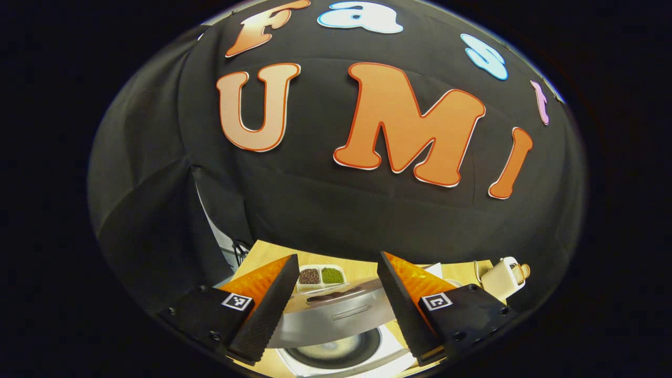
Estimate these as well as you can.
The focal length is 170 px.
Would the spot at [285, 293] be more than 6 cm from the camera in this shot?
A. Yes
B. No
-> A. Yes
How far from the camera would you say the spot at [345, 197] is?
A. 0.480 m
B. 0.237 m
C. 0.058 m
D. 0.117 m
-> A. 0.480 m
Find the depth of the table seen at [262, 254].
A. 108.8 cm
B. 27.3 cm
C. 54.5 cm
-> C. 54.5 cm
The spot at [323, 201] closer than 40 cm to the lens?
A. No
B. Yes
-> A. No
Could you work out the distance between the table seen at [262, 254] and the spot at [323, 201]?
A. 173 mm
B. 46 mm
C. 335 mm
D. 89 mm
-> C. 335 mm
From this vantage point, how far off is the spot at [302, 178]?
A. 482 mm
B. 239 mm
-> A. 482 mm
